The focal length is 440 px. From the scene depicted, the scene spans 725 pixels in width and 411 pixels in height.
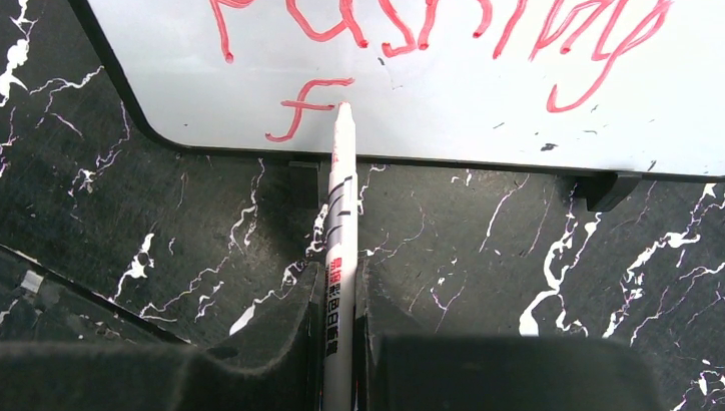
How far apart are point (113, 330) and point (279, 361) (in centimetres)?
21.6

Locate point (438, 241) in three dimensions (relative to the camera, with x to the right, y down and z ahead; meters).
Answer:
(0.042, 0.020, 0.243)

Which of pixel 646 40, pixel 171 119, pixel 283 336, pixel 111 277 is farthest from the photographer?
pixel 111 277

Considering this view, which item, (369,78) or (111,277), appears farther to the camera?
(111,277)

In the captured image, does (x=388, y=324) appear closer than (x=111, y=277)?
Yes

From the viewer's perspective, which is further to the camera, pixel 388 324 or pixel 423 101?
pixel 423 101

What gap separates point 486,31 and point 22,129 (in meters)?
0.222

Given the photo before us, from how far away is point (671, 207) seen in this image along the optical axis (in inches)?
9.98

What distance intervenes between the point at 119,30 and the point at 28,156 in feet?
0.388

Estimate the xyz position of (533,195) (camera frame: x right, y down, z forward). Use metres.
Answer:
(0.096, -0.005, 0.245)

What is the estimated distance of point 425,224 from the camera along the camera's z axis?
241 millimetres

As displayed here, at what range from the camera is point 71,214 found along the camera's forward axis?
22.3cm

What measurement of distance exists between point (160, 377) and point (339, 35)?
135 mm

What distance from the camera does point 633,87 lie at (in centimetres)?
16.7

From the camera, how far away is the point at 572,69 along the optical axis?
0.525 ft

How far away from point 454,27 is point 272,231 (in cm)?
13.9

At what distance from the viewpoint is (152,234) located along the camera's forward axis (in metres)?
0.228

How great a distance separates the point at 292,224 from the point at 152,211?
0.073 metres

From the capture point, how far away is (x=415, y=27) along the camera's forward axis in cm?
14.5

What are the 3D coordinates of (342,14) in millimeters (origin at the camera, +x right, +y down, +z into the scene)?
(-6, -61, 141)

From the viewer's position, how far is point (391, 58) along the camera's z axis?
15.7 centimetres

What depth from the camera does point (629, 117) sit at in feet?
0.597

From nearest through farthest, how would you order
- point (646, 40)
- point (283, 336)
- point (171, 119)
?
point (283, 336) → point (646, 40) → point (171, 119)
